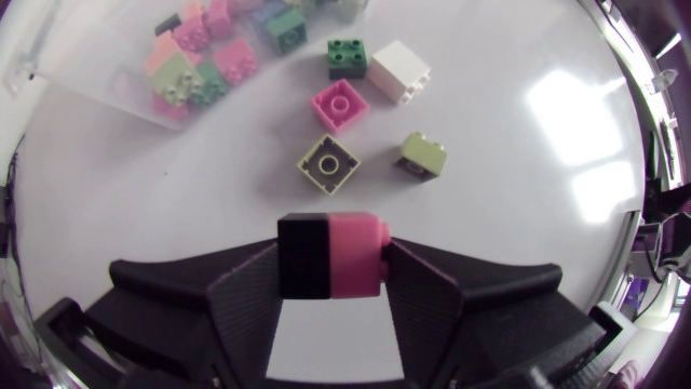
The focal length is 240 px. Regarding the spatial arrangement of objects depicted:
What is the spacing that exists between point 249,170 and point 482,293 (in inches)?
7.10

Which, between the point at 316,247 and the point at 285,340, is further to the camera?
the point at 285,340

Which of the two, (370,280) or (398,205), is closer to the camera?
(370,280)

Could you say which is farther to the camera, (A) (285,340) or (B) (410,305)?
(A) (285,340)

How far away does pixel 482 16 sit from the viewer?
228mm

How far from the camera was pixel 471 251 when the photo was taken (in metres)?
0.179

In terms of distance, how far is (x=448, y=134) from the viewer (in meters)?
0.196

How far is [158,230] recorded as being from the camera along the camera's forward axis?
0.176 metres

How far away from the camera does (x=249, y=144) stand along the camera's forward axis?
19.1 cm

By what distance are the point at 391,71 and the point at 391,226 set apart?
11.9 cm

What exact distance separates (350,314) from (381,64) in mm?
196

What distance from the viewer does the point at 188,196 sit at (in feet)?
0.599

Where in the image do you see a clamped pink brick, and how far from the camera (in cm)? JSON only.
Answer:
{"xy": [356, 254], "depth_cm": 8.8}

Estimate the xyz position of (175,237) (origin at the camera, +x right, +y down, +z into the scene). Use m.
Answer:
(-0.139, 0.053, 0.176)

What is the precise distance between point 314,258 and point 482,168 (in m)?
0.178

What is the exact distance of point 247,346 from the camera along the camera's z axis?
5.6 centimetres

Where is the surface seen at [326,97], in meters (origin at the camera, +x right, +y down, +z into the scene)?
(-0.007, -0.060, 0.181)

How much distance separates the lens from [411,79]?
0.564ft
